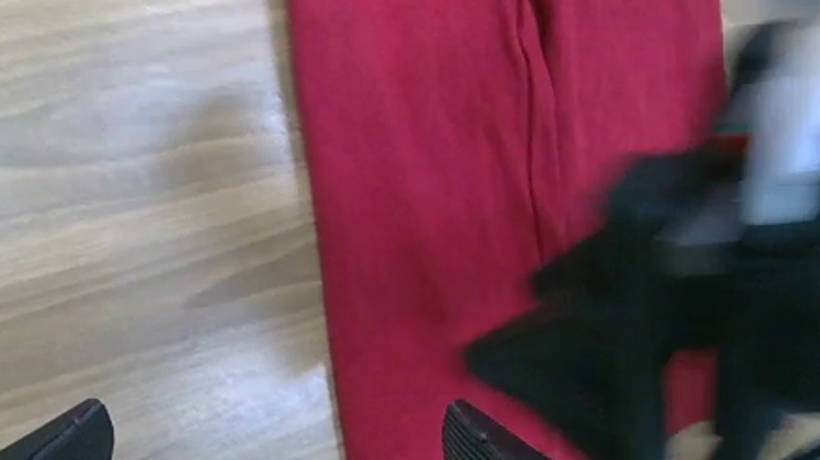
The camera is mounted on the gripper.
> Which way should the end effector shift to line up with the red cloth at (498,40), left or right?
The side of the gripper that the red cloth is on is the right.
